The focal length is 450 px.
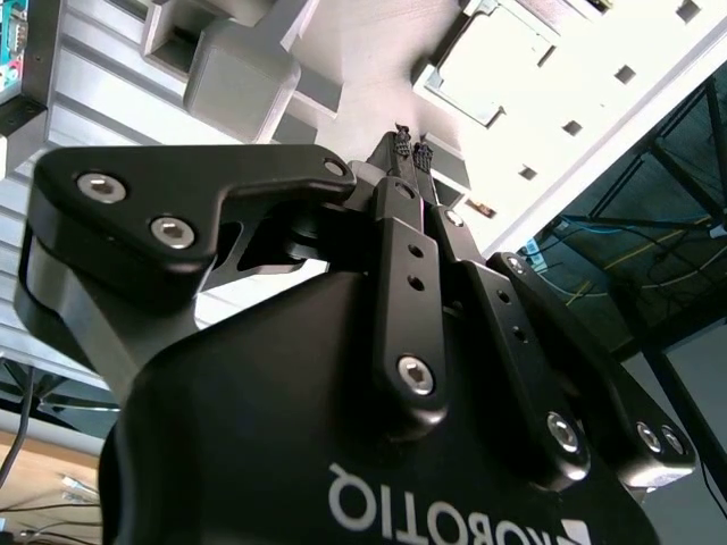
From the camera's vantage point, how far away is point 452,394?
0.273ft

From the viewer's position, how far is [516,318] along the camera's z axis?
0.10m

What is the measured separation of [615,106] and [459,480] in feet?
0.94

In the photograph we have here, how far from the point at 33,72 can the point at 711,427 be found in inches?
53.92

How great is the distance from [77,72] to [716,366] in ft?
4.43

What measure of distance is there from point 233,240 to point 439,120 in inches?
8.40

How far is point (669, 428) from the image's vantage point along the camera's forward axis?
3.83 inches

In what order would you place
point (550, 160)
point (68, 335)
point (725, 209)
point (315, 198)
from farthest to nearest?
point (725, 209), point (550, 160), point (315, 198), point (68, 335)

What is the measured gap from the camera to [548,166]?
30.6 cm

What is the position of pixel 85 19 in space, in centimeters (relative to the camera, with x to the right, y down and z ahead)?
(-15.9, -14.5, 25.6)

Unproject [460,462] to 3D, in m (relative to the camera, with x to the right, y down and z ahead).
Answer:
(0.016, 0.031, 0.072)

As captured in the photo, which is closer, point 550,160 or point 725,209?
point 550,160

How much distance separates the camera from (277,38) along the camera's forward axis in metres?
0.14

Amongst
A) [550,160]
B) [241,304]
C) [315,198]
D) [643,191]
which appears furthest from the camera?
[643,191]

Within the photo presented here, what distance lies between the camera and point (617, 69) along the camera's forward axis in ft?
0.87

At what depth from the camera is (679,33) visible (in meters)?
0.25

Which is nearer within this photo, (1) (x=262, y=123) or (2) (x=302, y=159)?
(2) (x=302, y=159)

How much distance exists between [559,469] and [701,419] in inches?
50.76

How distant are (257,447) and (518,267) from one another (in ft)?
0.30

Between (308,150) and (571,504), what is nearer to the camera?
(571,504)

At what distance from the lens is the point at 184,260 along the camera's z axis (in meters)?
0.07

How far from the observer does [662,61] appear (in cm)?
25.9

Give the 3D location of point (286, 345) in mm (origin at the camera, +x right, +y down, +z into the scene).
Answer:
(-12, 12, 74)
